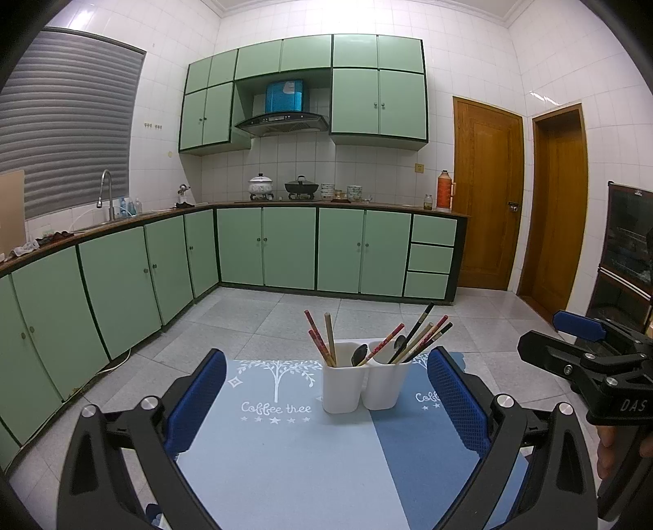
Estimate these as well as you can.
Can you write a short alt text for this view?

A gripper's view of a kitchen with green cabinets, wooden doors and a white utensil holder on a mat-covered table.

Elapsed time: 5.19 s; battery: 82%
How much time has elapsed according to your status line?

The elapsed time is 5.19 s.

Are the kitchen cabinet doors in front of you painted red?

No, the cabinet doors are green.

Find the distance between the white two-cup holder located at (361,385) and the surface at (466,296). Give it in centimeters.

about 225 cm

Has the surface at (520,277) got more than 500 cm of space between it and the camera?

no

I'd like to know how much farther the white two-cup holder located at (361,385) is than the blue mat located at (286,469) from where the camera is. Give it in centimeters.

about 10 cm

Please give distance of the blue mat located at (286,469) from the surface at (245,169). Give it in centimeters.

about 266 cm

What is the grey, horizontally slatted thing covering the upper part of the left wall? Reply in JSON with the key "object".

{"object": "window blind"}

